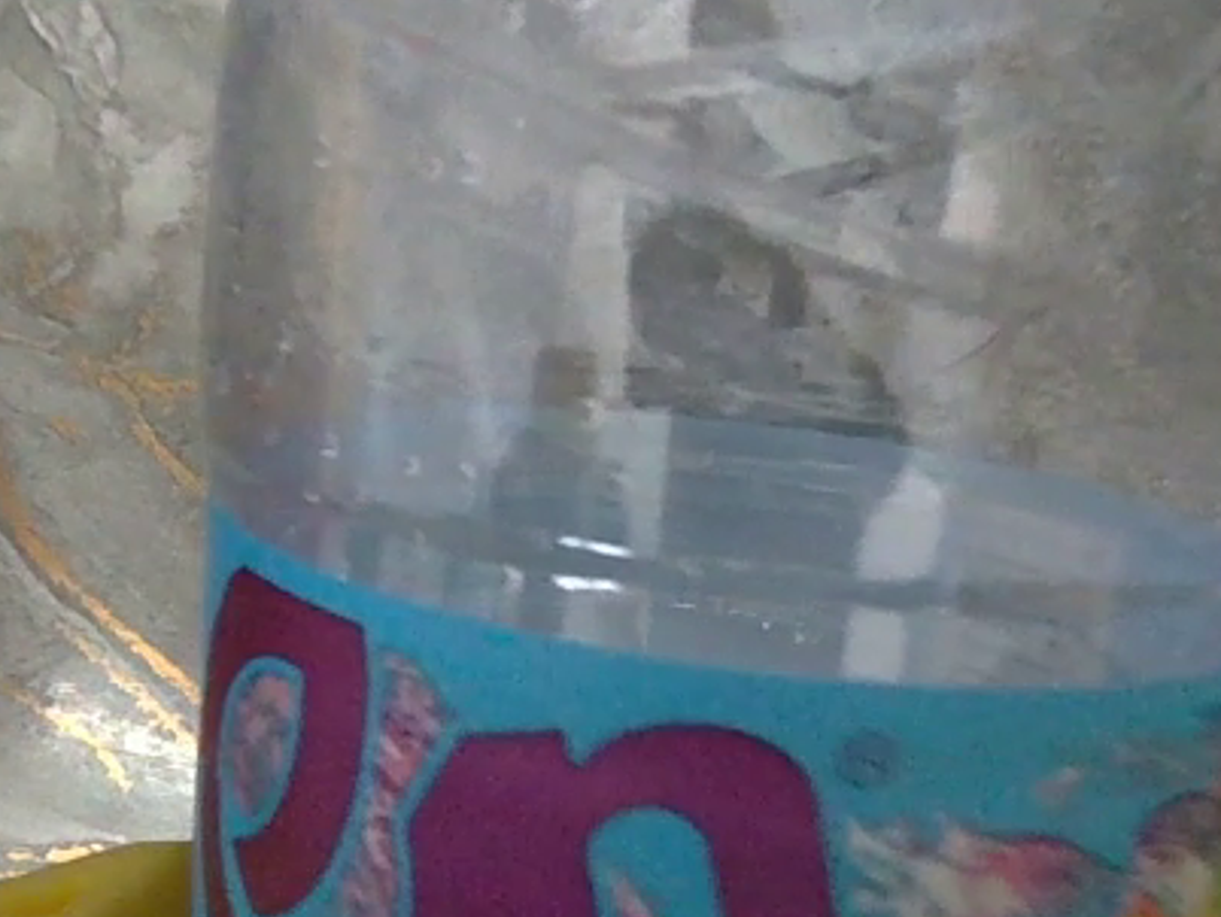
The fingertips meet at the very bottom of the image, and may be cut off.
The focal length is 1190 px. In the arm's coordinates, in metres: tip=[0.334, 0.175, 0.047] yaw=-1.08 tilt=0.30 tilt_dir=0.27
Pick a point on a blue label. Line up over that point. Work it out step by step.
Blue label: at (554, 903)
Where the gripper would land: (665, 736)
Error right in the image ~ -0.009 m
Error up in the image ~ 0.019 m, after correcting for the viewing angle (in raw pixels, the point is below the landing spot)
Image right, in the arm's axes = (cos(yaw), sin(yaw)) = (cos(-1.08), sin(-1.08)) = (0.471, -0.882)
Image up, in the arm's axes = (-sin(yaw), cos(yaw)) = (0.882, 0.471)
Move = error right * image right + error up * image up = -0.009 * (0.471, -0.882) + 0.019 * (0.882, 0.471) = (0.013, 0.017) m
Goal = tip + move = (0.334, 0.175) + (0.013, 0.017) = (0.347, 0.192) m
Distance to move = sqrt(0.013**2 + 0.017**2) = 0.021 m
Lined up already (within 0.02 m)? 0.021 >= 0.02, so no
